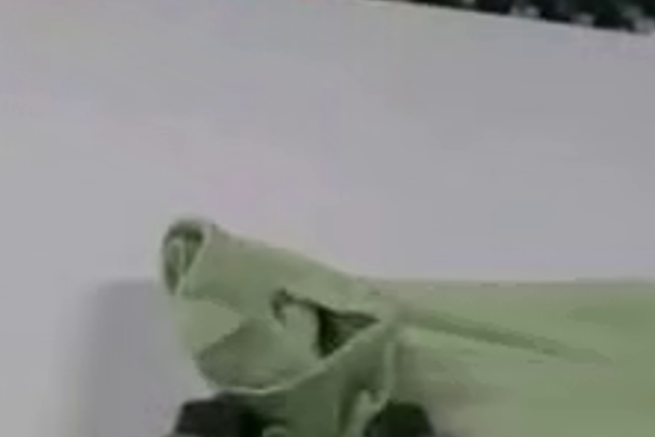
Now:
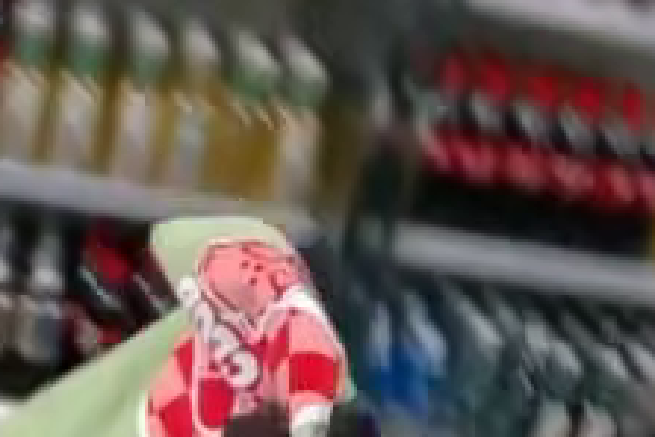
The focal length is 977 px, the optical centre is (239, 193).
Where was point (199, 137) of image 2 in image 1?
out of view
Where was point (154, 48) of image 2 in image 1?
out of view
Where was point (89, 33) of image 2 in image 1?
out of view
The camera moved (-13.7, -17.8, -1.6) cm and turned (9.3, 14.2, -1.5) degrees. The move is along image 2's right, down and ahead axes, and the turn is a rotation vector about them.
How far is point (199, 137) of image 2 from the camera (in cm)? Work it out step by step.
In image 1: out of view, so can't triangulate
Depth by eye ≈ 129.1 cm
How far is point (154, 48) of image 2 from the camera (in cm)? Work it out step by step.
In image 1: out of view, so can't triangulate
Depth by eye ≈ 126.7 cm
